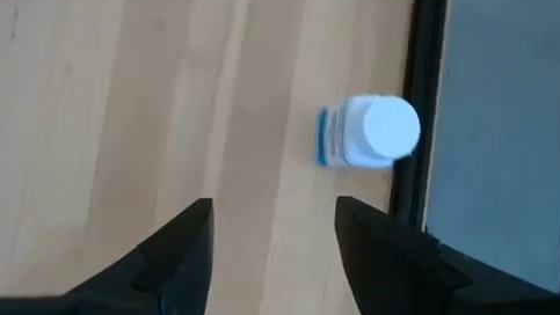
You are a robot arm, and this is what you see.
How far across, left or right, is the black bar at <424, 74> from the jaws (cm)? Right by 14.5 cm.
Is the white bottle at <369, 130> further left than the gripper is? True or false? False.
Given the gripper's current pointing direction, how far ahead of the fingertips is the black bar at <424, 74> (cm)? 22.7 cm.
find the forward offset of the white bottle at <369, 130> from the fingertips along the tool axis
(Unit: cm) 12.8 cm.
